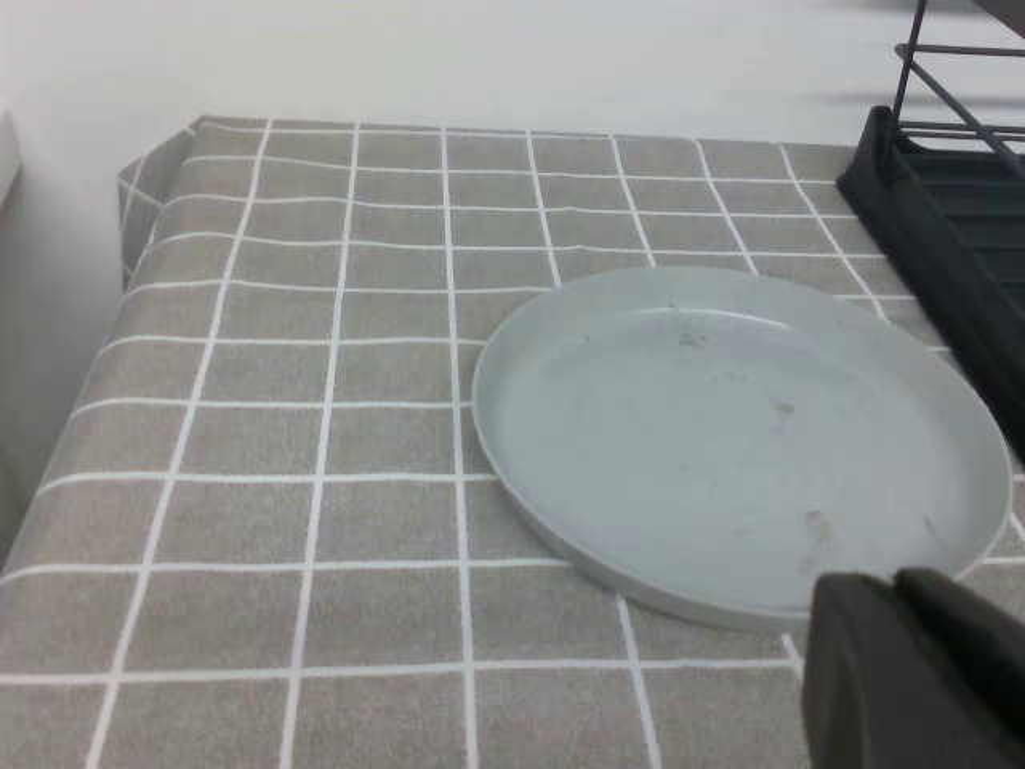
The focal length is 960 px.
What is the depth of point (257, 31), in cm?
52.6
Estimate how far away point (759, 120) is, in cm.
57.4
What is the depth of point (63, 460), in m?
0.350
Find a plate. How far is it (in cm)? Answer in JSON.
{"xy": [716, 439], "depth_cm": 37.3}
